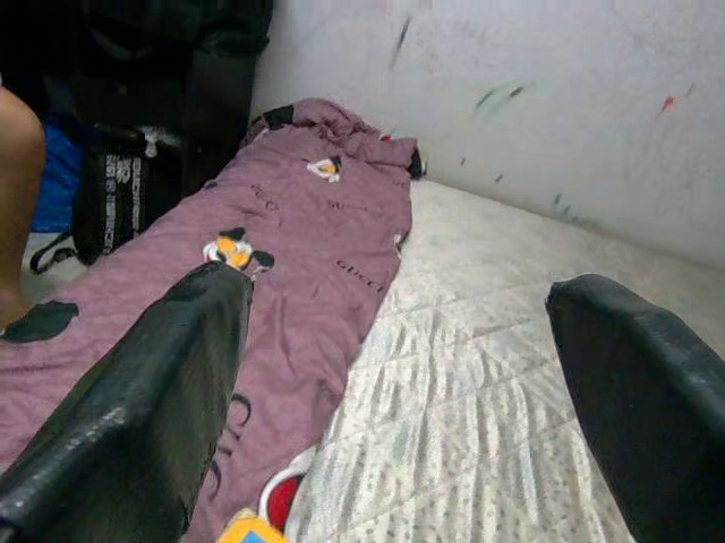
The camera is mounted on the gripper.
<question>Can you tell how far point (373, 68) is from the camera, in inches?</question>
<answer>51.5</answer>
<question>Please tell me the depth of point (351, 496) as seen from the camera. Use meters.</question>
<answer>0.479</answer>
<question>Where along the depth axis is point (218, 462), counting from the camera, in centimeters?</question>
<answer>44.3</answer>
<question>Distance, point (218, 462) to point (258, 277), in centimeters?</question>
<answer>33.6</answer>
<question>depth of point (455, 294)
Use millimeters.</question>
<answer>875</answer>
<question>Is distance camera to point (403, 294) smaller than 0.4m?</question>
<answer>No.</answer>
